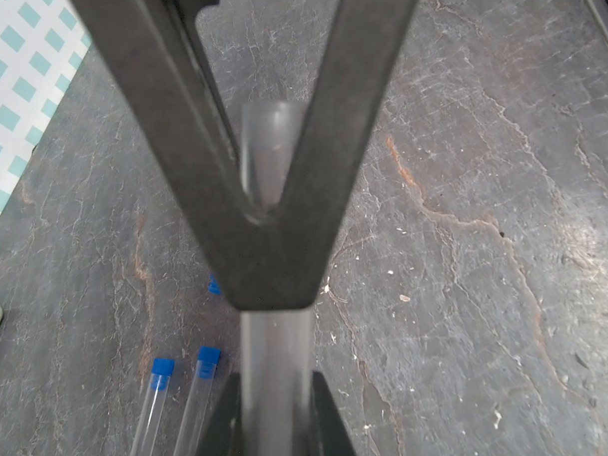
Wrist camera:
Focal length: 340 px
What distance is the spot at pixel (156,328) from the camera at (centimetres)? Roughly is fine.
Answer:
Approximately 29 cm.
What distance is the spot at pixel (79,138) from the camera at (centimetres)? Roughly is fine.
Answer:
Approximately 47 cm.
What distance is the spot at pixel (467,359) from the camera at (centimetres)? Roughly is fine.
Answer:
Approximately 21 cm.
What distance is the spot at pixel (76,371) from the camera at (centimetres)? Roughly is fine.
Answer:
Approximately 29 cm.
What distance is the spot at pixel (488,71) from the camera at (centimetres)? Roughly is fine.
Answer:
Approximately 29 cm.
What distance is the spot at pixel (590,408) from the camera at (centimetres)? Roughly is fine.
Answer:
Approximately 19 cm.
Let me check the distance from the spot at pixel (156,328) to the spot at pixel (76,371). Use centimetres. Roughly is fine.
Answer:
Approximately 9 cm.
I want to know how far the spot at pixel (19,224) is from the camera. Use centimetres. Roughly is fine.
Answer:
Approximately 42 cm.
